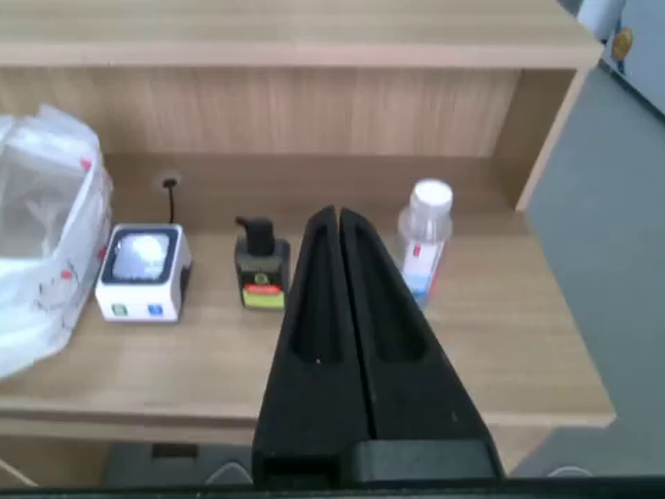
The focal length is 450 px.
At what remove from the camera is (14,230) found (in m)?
0.594

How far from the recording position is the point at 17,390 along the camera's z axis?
46.3cm

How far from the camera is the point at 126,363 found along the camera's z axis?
1.638 feet

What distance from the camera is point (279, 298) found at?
557 millimetres

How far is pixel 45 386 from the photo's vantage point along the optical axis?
470 millimetres

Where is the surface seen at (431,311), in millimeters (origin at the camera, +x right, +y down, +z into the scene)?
(129, 81, 604)

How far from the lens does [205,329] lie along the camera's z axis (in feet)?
1.775

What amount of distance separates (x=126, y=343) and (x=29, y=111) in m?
0.419

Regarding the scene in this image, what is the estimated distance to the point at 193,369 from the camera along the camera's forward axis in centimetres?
50.6

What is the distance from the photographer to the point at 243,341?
53.7 cm

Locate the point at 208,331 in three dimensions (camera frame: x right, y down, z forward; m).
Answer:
(-0.151, 0.100, 0.540)

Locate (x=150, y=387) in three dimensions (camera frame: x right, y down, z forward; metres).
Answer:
(-0.201, 0.152, 0.484)

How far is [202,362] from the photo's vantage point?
1.680ft
